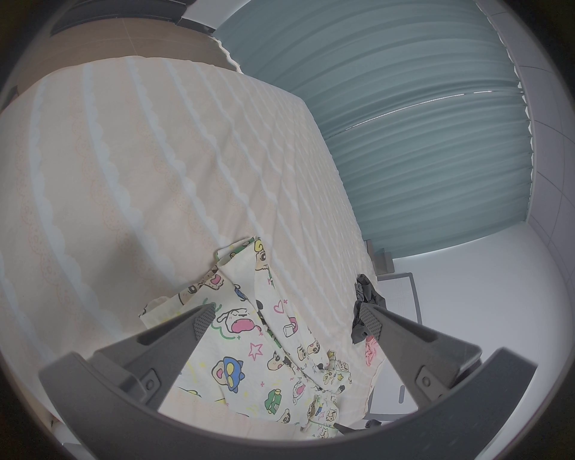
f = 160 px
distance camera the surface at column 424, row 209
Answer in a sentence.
Seen from the camera, the surface at column 424, row 209 lies at a depth of 1.31 m.
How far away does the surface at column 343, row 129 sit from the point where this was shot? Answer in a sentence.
The surface at column 343, row 129 has a depth from the camera of 1.18 m.
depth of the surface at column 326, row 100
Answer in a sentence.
The camera is separated from the surface at column 326, row 100 by 1.07 m.
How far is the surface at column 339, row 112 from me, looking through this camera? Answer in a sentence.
From where the picture was taken, the surface at column 339, row 112 is about 1.10 m away.
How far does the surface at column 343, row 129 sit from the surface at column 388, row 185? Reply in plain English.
Straight-line distance, the surface at column 388, row 185 to the surface at column 343, row 129: 0.68 m.
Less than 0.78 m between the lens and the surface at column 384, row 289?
No.
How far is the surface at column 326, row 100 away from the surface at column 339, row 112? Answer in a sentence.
Measured in 3D, the distance from the surface at column 326, row 100 to the surface at column 339, row 112 is 0.15 m.
